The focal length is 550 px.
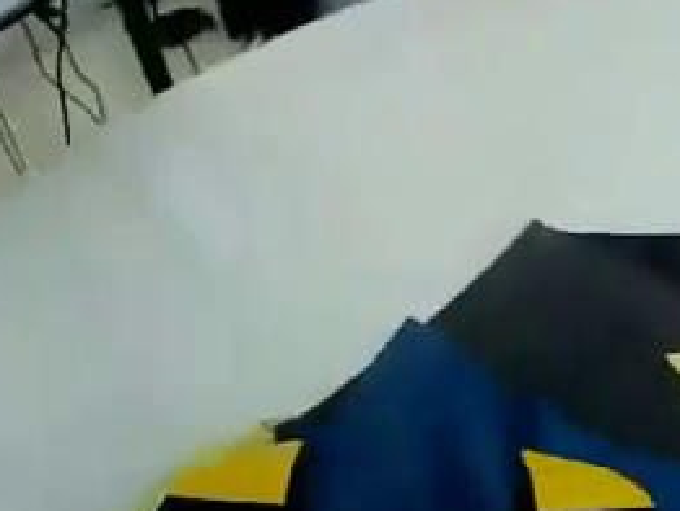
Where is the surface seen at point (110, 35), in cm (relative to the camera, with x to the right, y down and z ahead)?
(-155.7, -141.4, 320.8)

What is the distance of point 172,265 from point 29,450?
0.410 feet

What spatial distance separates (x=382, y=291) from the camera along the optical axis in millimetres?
247

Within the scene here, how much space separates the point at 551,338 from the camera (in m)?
0.202

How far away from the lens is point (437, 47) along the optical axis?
0.414 metres

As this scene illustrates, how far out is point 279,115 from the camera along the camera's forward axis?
38.1cm

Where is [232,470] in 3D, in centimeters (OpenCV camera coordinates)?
(-2.1, 4.1, 9.8)

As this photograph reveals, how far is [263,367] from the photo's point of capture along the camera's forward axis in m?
0.230

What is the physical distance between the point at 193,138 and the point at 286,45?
15.3 centimetres

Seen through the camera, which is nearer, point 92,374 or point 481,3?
point 92,374

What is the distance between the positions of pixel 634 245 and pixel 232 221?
0.211 m

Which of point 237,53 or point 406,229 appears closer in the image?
point 406,229

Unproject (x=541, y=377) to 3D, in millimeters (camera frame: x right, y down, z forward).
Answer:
(73, 47, 191)

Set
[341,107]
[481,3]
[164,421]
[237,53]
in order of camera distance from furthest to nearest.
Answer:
[237,53] > [481,3] > [341,107] > [164,421]

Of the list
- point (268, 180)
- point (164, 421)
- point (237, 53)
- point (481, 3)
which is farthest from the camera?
point (237, 53)

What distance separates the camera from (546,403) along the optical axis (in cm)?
18.2

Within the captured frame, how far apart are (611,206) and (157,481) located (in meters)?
0.246

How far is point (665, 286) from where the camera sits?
20.5 cm

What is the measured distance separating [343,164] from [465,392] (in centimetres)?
17.2

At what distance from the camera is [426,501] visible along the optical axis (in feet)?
0.545

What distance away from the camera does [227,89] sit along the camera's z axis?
434 millimetres

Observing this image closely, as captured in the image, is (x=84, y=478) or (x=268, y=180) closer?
(x=84, y=478)

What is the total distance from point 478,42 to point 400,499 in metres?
0.361
